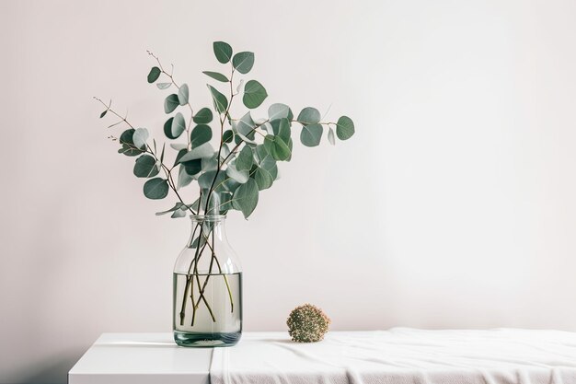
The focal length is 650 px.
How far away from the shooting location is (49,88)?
62.9 inches

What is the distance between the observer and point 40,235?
5.17 ft

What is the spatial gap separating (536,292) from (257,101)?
91 centimetres

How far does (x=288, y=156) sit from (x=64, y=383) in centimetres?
80

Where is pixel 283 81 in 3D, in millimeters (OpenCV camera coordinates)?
(-11, -283, 1657)

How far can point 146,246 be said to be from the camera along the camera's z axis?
1599mm

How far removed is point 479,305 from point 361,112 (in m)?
0.59

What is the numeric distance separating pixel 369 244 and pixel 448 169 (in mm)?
287

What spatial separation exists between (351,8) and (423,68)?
0.24 metres

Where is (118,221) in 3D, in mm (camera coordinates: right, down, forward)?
(-418, 73, 1596)

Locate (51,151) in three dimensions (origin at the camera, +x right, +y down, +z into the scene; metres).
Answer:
(-0.58, -0.10, 1.59)

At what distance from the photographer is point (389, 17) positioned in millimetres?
1695

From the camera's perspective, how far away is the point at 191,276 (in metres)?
1.33

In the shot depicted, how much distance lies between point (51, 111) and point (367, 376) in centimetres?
101

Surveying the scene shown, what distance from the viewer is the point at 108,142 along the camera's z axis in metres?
1.60

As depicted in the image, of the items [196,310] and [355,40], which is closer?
[196,310]

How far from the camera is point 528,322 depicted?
1.70 metres

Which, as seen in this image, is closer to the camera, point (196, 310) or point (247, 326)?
point (196, 310)

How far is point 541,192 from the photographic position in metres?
1.71

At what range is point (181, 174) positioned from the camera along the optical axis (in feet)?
4.49
